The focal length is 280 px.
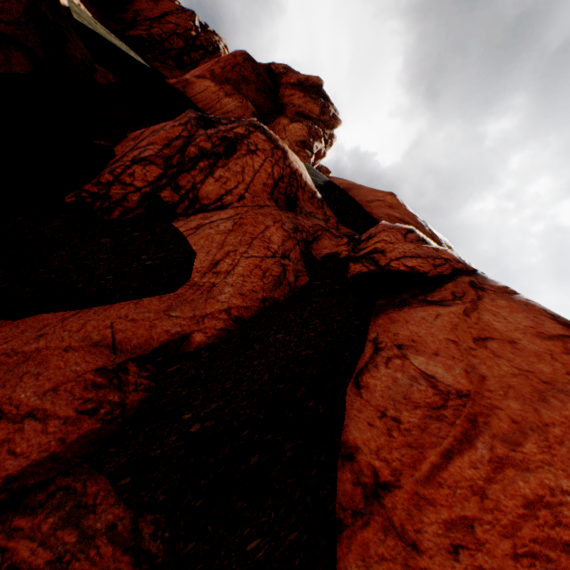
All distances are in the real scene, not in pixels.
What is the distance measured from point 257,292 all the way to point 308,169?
26.3 ft

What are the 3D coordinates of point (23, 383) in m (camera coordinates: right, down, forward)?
(-3.01, 1.13, 3.29)

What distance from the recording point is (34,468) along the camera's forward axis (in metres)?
2.88

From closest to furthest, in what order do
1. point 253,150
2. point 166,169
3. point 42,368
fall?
point 42,368 < point 166,169 < point 253,150

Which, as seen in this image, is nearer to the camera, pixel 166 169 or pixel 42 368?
pixel 42 368

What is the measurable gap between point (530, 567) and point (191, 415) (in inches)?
147

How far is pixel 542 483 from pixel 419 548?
1.40m

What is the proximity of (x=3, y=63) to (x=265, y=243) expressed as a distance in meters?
11.6

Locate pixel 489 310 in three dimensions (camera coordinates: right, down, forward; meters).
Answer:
(3.22, 0.40, 4.49)

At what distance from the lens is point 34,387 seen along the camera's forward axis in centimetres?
329

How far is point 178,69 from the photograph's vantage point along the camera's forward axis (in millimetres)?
32406

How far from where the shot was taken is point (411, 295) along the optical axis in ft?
17.5

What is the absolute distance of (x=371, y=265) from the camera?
5.63 meters

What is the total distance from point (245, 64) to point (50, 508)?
25.0 meters

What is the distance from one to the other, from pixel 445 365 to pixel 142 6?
4801 cm

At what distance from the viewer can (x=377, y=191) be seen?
9766 mm

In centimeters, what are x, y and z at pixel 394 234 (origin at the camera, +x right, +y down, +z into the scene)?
(234, -107, 605)

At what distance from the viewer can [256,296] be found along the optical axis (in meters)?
4.72

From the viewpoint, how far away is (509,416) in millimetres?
3158

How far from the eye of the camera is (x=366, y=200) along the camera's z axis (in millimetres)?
9758

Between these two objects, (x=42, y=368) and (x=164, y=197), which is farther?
(x=164, y=197)

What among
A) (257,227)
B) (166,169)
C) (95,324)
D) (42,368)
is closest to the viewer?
(42,368)

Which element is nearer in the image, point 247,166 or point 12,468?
point 12,468
